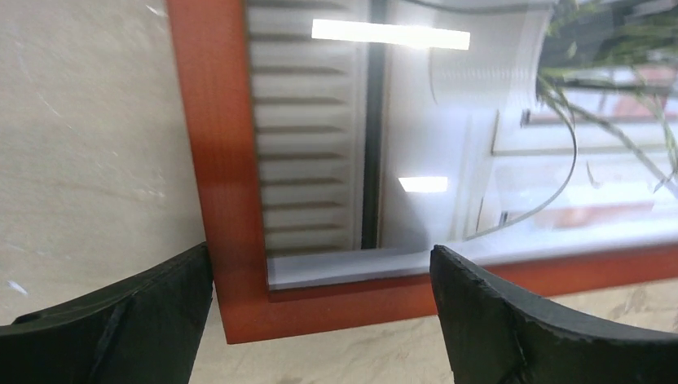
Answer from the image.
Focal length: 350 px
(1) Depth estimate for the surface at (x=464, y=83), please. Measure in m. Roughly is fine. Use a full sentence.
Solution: The camera sees the surface at (x=464, y=83) at a depth of 0.13 m.
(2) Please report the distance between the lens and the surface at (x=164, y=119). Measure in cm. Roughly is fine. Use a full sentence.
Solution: Along the camera's viewing axis, the surface at (x=164, y=119) is 12 cm out.
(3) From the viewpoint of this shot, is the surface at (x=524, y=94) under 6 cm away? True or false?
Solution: false
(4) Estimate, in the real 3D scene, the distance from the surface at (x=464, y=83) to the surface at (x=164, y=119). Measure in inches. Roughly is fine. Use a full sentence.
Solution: The distance from the surface at (x=464, y=83) to the surface at (x=164, y=119) is 4 in.
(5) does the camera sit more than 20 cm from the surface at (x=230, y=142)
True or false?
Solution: false
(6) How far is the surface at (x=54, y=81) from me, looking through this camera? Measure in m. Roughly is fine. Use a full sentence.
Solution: The estimated depth of the surface at (x=54, y=81) from the camera is 0.11 m.
